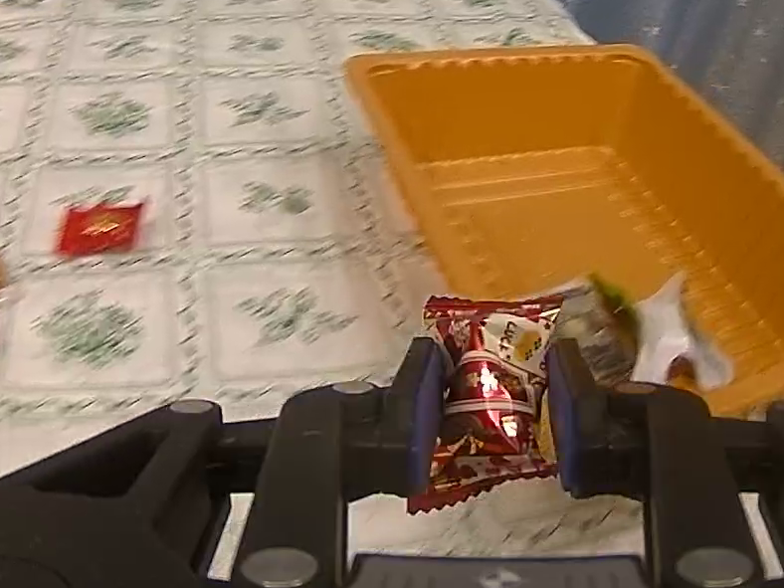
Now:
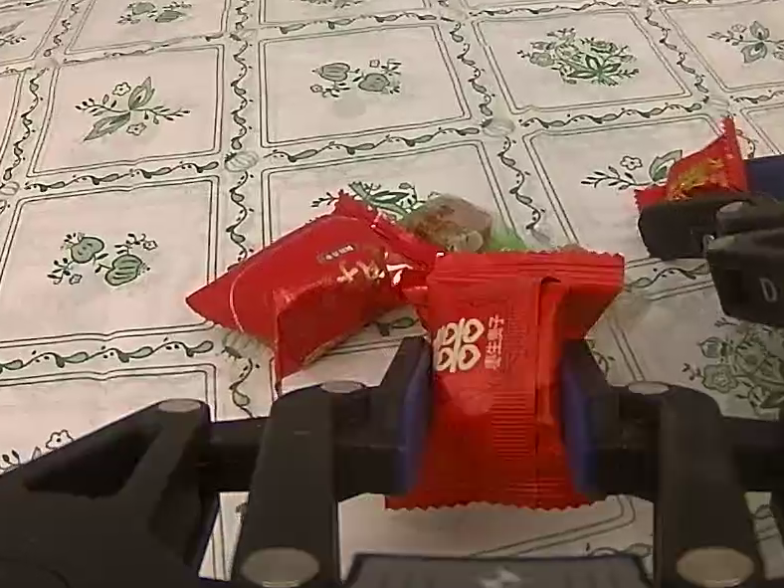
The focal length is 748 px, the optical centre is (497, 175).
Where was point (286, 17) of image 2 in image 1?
out of view
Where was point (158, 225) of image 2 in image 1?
out of view
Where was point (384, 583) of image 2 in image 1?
on the gripper
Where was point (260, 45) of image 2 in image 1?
out of view
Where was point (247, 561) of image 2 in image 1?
on the gripper
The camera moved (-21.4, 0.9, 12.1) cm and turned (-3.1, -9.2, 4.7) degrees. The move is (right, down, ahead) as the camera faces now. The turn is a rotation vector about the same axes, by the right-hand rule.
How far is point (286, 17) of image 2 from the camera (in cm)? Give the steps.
In image 1: out of view, so can't triangulate
Depth ≈ 35.3 cm
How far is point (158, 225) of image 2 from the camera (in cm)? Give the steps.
In image 1: out of view, so can't triangulate
Depth ≈ 24.4 cm
